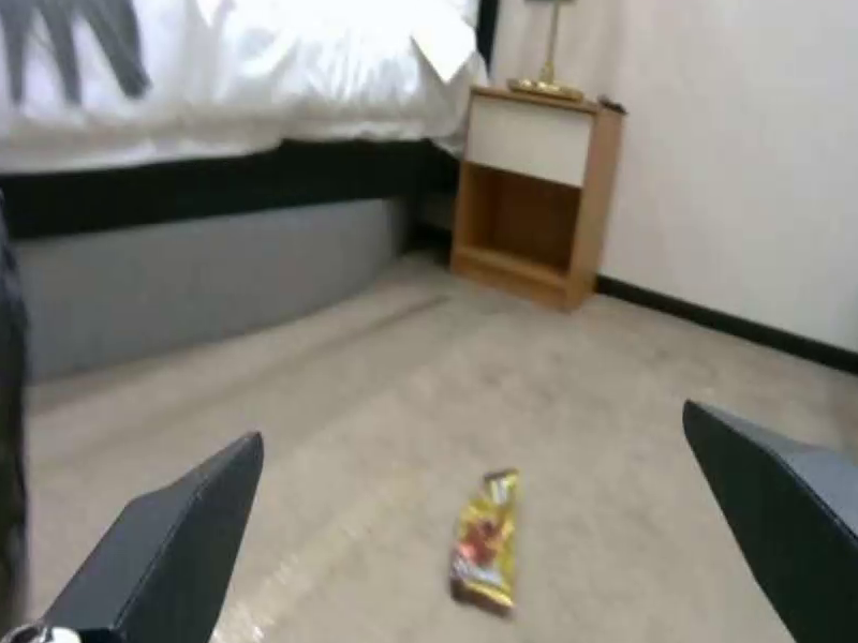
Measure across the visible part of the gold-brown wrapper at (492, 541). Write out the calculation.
Real span ≈ 7.4 cm
Opposite edges: (455, 540), (513, 542)
Span in pixels = √((513 - 455)² + (542 - 540)²) = 58 px
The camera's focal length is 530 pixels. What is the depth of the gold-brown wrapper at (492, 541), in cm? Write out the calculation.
Distance = focal length · real span / span in pixels = 530 · 7.4 / 58 = 67.6 cm
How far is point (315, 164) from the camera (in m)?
1.155
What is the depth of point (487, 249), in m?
1.696
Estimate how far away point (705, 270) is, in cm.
161.3
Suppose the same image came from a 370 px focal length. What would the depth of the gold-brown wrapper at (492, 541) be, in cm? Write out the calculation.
Distance = focal length · real span / span in pixels = 370 · 7.4 / 58 = 47.2 cm
